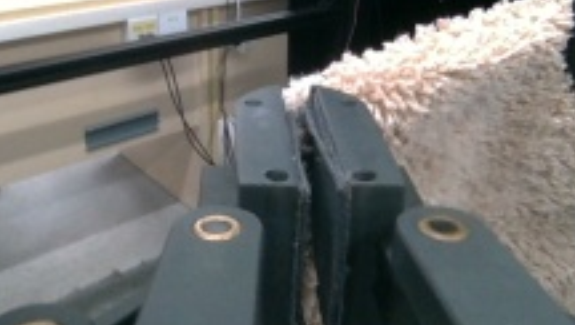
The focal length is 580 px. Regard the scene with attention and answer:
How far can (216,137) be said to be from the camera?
1.685 meters

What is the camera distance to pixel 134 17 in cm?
131.0

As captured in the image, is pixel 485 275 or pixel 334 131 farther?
pixel 334 131

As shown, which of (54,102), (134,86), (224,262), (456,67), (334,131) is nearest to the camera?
(224,262)

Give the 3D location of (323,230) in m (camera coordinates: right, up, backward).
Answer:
(0.005, -0.010, -0.087)

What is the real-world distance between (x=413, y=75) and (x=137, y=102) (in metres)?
1.398

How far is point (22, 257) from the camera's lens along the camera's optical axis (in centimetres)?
157.5

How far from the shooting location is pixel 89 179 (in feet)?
6.383

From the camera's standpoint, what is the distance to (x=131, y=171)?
2.007 meters

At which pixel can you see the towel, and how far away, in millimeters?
[485,115], 162 millimeters

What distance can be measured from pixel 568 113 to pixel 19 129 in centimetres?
131.4

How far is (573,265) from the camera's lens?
18.1cm

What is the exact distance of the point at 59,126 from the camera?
1347mm

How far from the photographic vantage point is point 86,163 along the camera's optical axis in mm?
2040

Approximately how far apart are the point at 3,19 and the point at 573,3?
1200 millimetres

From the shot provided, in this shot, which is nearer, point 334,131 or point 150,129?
point 334,131

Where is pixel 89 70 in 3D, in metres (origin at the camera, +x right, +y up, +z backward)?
(-0.347, 0.159, -0.972)

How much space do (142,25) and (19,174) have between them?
45.8 centimetres
